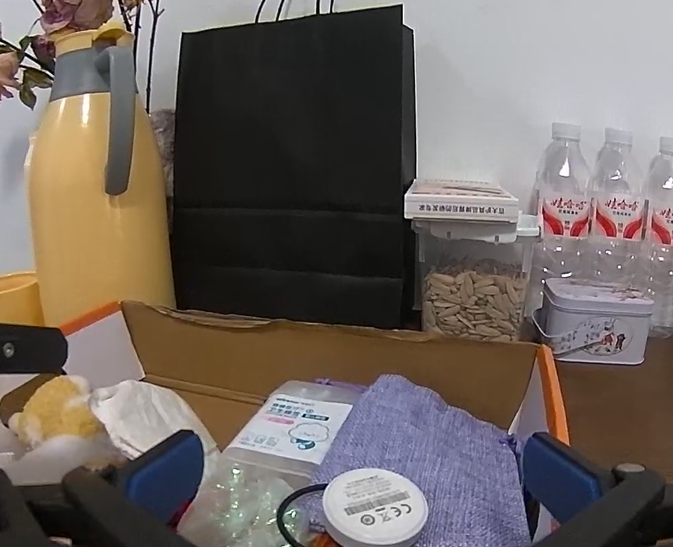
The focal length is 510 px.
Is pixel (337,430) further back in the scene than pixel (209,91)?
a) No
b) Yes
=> a)
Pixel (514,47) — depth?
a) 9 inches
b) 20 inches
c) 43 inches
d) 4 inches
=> b)
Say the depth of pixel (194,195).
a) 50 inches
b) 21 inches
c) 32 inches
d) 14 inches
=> b)
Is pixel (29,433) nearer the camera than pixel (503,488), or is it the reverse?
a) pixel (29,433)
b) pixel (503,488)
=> b)
